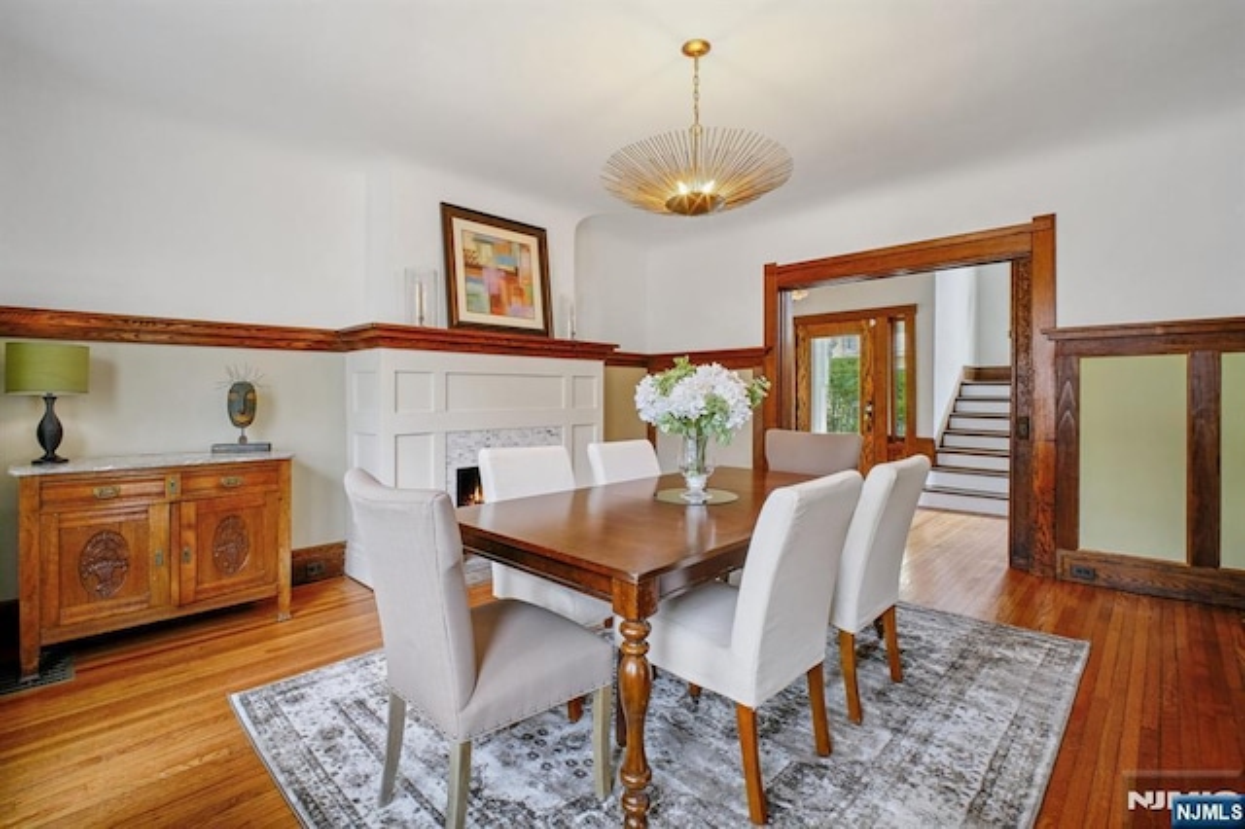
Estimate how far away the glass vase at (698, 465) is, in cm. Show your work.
Endpoints: (696, 434), (696, 504)
Physical size ≈ 27.3 cm
Apparent size = 504 - 434 = 70 px
Focal length ≈ 590 px
Distance from the camera = focal length * physical size / apparent size = 590 * 27.3 / 70 = 230.1 cm
